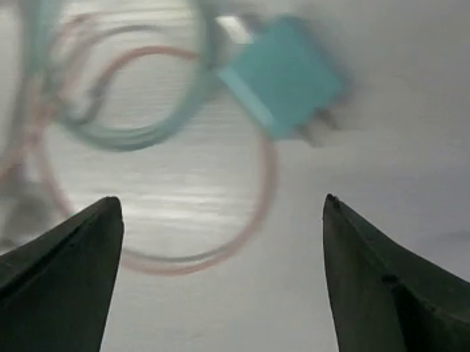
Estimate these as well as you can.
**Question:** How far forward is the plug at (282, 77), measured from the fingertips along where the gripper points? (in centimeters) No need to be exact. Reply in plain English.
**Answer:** Along where the gripper points, the separation between its tips and the plug at (282, 77) is 9 centimeters.

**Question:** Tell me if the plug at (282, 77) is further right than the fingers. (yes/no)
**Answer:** yes

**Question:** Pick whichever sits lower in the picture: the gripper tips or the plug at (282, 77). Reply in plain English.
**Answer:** In the picture, the gripper tips appear lower than the plug at (282, 77).

